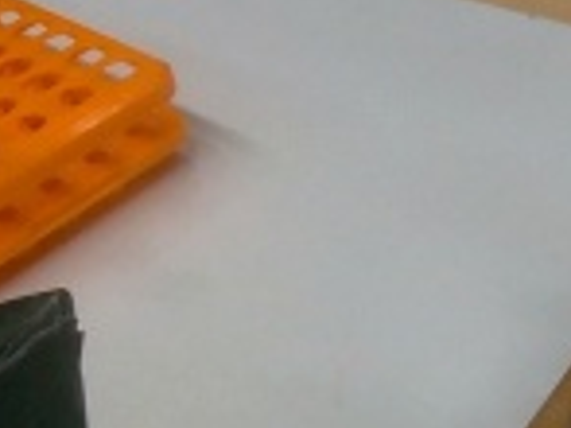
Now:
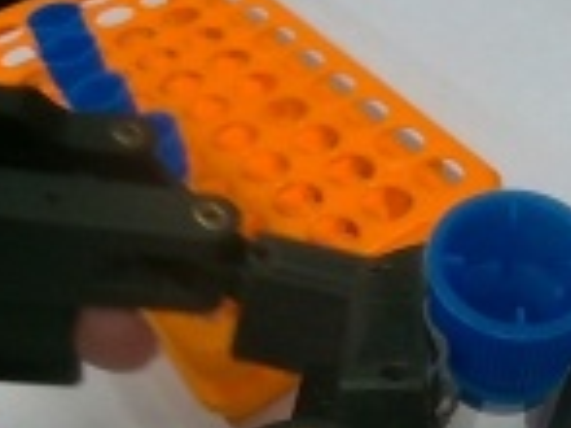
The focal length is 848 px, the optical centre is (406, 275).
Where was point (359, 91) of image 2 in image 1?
[50, 31]
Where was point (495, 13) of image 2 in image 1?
out of view
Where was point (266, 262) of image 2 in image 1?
moved
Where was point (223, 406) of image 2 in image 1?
out of view
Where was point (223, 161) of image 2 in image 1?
out of view
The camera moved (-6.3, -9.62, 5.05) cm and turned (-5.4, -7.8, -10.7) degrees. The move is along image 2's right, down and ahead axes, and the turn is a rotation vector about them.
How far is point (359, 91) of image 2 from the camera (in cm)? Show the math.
Match in image 1: (50, 31)
Lens distortion: small
Corrected for the turn = (50, 31) rotated by (5.4, 7.8, 10.7) degrees = (226, -97)
Disparity in y = -97 - 91 = -188 px
Pixels from centre = -97 - 275 = -372 px
Depth = (focal length * move down - pixels from centre * move ahead) / disparity = (848 * (-9.62) - (-372) * 5.05) / (-188) = (-8157.76 - (-1878.6)) / (-188) = -6279.16 / (-188) = 33.4 cm
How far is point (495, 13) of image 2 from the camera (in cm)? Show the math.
Match in image 1: out of view, so can't triangulate
Estimated depth ~ 44.3 cm
